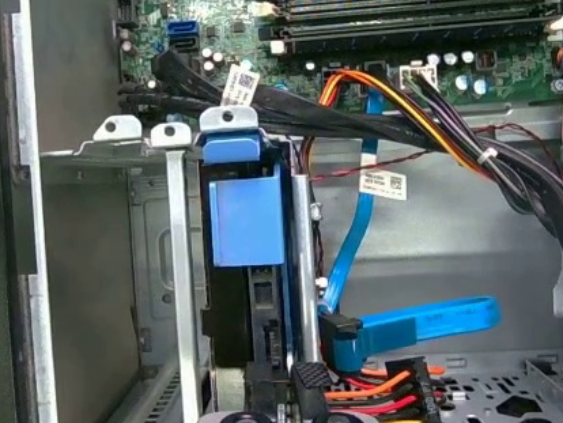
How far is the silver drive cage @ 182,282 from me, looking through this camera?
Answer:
16.7 centimeters
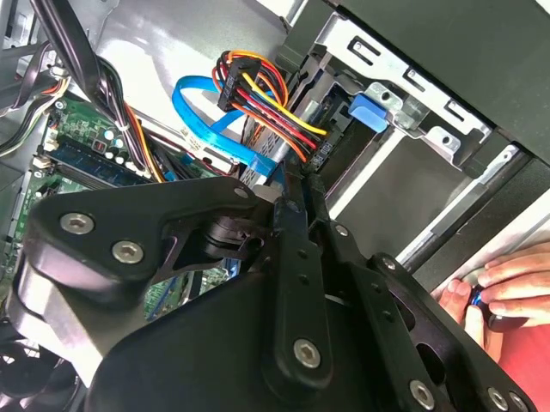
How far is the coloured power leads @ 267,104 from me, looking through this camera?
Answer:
14.7 centimeters
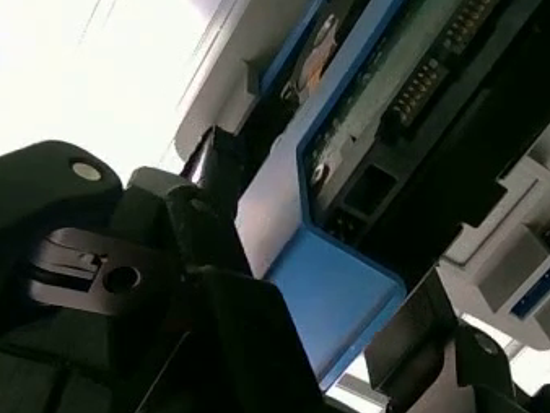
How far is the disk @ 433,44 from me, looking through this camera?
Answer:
10.0 centimeters
